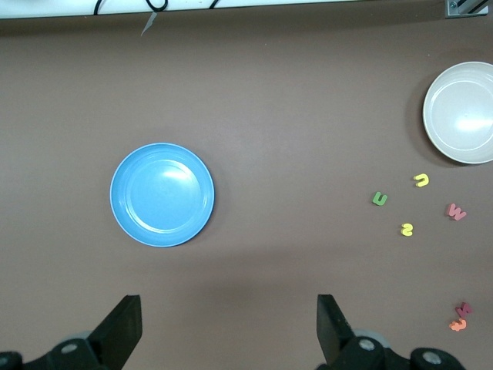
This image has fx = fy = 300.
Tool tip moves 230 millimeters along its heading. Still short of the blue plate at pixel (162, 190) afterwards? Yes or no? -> Yes
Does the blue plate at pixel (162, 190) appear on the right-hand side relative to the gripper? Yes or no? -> No
